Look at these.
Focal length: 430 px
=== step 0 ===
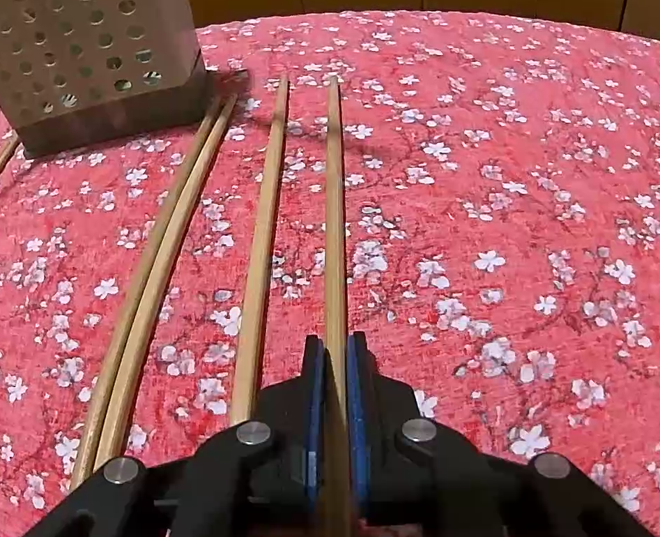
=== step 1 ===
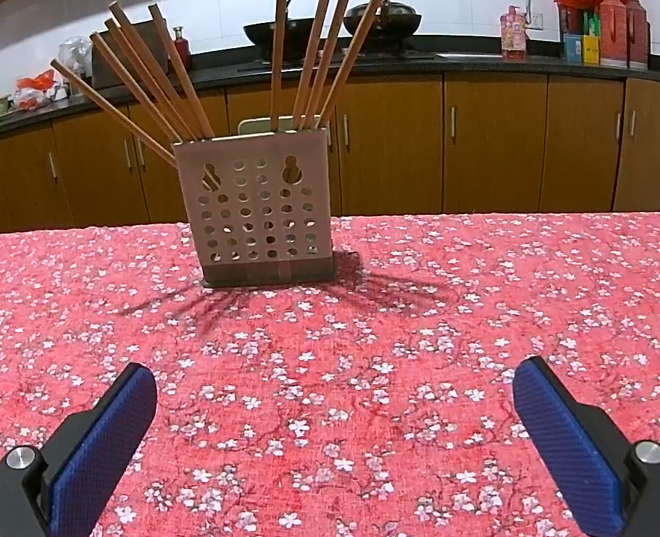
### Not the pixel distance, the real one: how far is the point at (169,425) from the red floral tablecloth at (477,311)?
The distance is about 25.4 cm.

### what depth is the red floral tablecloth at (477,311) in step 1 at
Roughly 34.7 cm.

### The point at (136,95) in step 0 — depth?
It's 20.2 cm away.

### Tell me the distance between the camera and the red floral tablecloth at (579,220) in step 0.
That's 15.8 cm.

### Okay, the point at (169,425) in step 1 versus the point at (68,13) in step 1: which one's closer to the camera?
The nearer one is the point at (169,425) in step 1.

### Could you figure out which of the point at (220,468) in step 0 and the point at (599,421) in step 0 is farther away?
That's the point at (599,421) in step 0.

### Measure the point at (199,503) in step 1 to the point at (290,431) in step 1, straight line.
They're about 7.3 cm apart.

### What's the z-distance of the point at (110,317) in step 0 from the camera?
Roughly 14.7 cm.

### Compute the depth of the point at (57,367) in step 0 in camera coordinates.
About 13.5 cm from the camera.

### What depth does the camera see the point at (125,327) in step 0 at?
Around 14.1 cm.

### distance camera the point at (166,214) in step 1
Its depth is about 159.7 cm.

